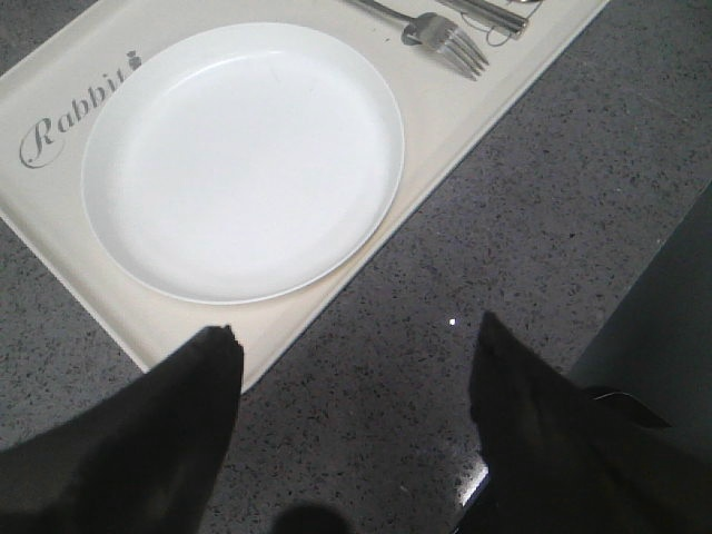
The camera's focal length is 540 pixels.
Q: Tell me the distance between the surface at (567, 308) and the surface at (200, 111). (in metres) Roughly is fine.
A: 0.24 metres
Q: How far is the surface at (200, 111) from where the picture was taken, in metres? Roughly is fine.
A: 0.34 metres
Q: Could you estimate how far the surface at (273, 346) is from the camera, in metres? Roughly is fine.
A: 0.28 metres
